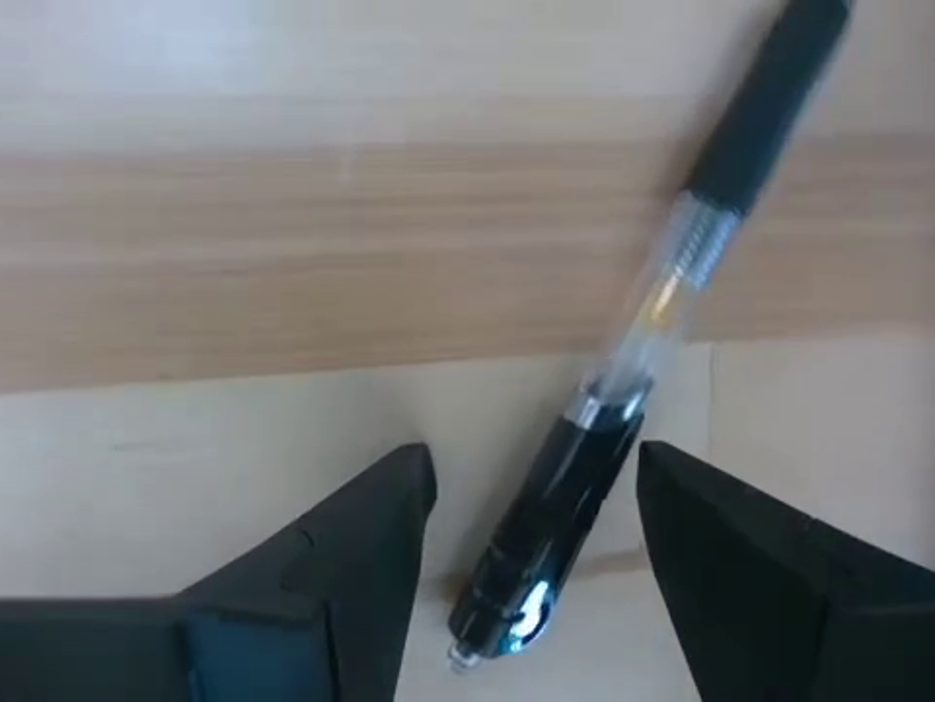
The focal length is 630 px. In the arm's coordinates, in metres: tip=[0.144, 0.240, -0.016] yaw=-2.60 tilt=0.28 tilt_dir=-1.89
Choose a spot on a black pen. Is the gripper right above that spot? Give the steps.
Black pen: pixel (503, 607)
Going straight down, the gripper lands at: (530, 463)
Offset right in the picture ≈ -0.007 m
Offset up in the picture ≈ -0.021 m
Picture right, in the arm's axes = (cos(yaw), sin(yaw)) = (cos(-2.60), sin(-2.60)) = (-0.857, -0.516)
Picture up, in the arm's axes = (-sin(yaw), cos(yaw)) = (0.516, -0.857)
Move = offset right × picture right + offset up × picture up = -0.007 × (-0.857, -0.516) + (-0.021) × (0.516, -0.857) = (-0.005, 0.022) m
Goal = tip + move = (0.144, 0.240) + (-0.005, 0.022) = (0.139, 0.262) m
Length of the move = √((-0.005)² + 0.022²) = 0.023 m
Lined up (within 0.02 m)? 0.023 ≥ 0.02, so no
